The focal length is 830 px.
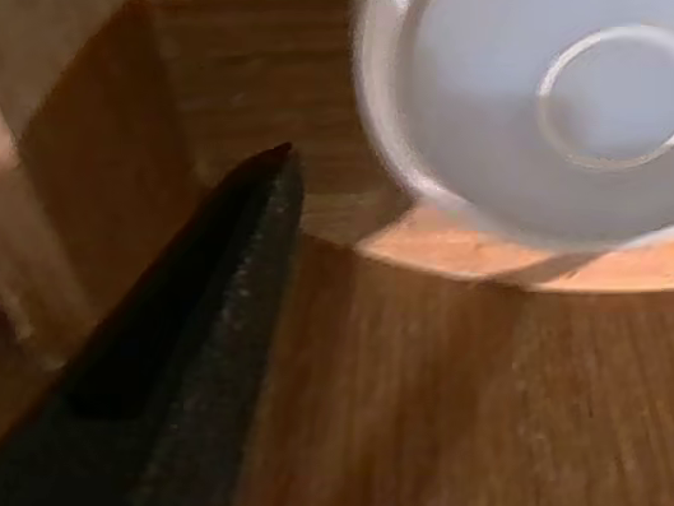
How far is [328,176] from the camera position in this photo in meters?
0.208

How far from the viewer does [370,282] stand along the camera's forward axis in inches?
8.75

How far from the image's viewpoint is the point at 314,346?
0.688ft

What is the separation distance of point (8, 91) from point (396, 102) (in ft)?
0.183

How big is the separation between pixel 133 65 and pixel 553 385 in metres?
0.121

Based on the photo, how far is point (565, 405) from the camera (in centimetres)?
19.9

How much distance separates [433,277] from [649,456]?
74 mm

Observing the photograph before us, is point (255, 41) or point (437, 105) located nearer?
point (437, 105)

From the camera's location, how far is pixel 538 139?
0.132 m

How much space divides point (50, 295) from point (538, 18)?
9.1 centimetres

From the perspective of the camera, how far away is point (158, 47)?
18.7 centimetres

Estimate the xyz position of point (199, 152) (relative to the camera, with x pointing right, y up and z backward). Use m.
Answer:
(-0.031, 0.024, -0.206)

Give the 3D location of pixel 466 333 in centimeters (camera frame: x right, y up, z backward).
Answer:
(3.4, -2.1, -21.6)

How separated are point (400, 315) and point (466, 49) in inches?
4.10

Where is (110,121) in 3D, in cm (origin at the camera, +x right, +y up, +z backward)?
(-4.0, 2.5, -16.4)

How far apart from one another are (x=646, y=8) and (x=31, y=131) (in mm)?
95

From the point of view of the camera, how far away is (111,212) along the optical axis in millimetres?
163

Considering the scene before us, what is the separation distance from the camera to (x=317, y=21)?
18.0 centimetres

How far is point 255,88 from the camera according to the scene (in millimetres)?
193
